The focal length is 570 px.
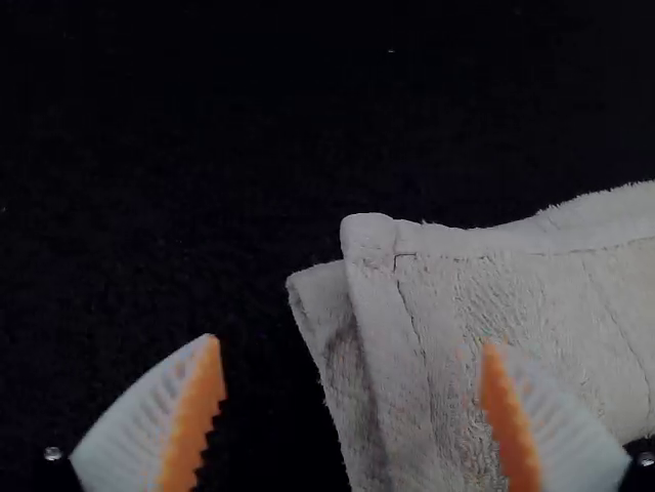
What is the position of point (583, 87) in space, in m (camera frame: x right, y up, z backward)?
(0.112, 0.083, -0.246)

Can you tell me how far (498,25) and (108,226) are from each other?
20.6 centimetres

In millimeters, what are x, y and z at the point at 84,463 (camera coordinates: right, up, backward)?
(-46, -35, -78)

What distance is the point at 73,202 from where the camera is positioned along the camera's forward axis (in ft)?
0.584

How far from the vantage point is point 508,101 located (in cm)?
23.0

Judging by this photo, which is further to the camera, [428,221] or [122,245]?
[428,221]

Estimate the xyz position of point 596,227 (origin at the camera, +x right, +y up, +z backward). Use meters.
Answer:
(0.093, 0.011, -0.202)

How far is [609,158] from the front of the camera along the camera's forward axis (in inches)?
8.93

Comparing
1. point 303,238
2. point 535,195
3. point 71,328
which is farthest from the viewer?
point 535,195

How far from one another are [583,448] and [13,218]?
193 millimetres

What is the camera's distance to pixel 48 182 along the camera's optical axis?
0.180 m

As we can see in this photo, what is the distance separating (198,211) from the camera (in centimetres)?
18.4

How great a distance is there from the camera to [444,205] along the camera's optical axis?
0.200 metres

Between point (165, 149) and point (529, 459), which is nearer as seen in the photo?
point (529, 459)

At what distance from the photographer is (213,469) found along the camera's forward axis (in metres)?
0.148

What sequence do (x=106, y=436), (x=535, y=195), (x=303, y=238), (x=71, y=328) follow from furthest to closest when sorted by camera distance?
(x=535, y=195) > (x=303, y=238) > (x=71, y=328) > (x=106, y=436)

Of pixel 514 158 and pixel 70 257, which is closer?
pixel 70 257

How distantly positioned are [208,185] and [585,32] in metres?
0.223

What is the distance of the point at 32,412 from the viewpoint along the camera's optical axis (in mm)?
144

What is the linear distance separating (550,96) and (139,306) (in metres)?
0.195

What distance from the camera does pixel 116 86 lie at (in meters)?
0.203

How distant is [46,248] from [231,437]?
9.2cm

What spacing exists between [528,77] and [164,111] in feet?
0.532
